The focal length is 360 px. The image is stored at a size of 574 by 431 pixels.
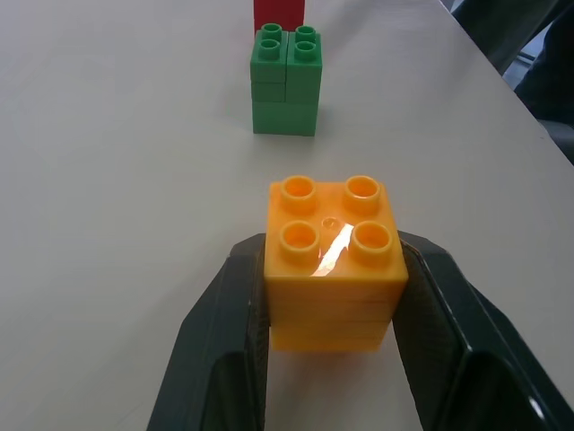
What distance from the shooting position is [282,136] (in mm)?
177

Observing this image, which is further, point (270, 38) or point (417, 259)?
point (270, 38)

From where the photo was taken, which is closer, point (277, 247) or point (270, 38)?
point (277, 247)

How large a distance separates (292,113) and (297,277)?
0.116m

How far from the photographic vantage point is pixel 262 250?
0.083 metres

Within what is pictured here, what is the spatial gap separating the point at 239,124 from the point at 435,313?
14.6 cm

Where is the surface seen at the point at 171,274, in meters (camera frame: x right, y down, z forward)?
(-0.040, 0.020, 0.123)

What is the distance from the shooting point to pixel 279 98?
6.57 inches

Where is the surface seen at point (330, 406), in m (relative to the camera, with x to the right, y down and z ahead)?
(0.011, 0.049, 0.091)

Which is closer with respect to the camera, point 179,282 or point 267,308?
point 267,308

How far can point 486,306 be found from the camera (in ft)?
0.208

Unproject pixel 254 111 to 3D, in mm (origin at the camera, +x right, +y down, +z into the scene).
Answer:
(-16, -51, 172)

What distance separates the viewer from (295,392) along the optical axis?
3.67 inches

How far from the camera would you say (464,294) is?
65 millimetres

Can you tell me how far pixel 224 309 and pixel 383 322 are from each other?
43mm

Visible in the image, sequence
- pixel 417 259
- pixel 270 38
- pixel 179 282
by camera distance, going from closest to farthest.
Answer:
pixel 417 259 < pixel 179 282 < pixel 270 38

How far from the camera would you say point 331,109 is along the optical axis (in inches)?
7.52

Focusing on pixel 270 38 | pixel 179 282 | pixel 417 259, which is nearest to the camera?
pixel 417 259

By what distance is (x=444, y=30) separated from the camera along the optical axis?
0.877 feet

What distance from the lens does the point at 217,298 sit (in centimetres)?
6.6

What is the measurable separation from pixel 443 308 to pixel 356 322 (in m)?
0.028

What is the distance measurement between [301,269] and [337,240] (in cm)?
1.2
